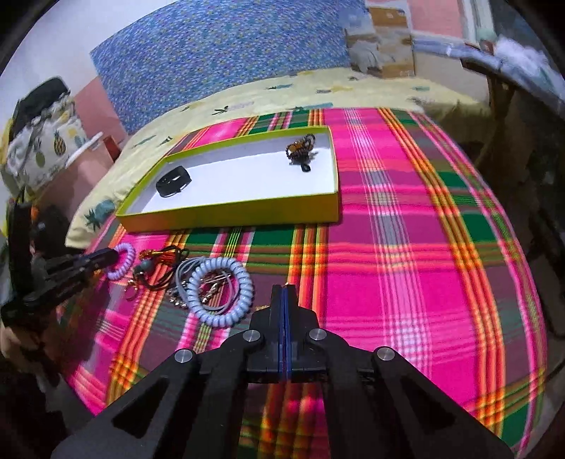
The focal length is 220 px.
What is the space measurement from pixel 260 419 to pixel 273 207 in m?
0.161

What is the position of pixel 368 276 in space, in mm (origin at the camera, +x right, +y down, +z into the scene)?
(65, 30, 150)

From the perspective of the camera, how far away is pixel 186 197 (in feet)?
0.879

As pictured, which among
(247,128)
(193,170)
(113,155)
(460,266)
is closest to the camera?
(460,266)

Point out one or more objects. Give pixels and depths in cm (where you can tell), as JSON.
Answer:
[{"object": "pink plaid cloth", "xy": [406, 247], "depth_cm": 15.9}, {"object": "pale blue coil bracelet", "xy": [221, 295]}]

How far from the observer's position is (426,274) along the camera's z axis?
0.139 metres

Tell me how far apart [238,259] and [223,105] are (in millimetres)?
1070

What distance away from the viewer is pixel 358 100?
2.120ft

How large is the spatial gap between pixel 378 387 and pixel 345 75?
1.521 metres

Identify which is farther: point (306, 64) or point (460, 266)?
point (306, 64)

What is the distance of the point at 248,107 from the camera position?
0.805 m

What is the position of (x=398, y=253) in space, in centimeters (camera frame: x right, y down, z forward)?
(9.5, 1.3, 15.7)

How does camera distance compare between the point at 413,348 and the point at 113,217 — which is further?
the point at 113,217

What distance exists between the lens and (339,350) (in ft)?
0.229

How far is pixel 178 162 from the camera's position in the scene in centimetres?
32.8

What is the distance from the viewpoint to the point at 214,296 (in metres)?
0.166

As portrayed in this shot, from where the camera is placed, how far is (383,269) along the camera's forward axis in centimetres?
15.1

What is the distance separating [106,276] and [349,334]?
0.914 ft
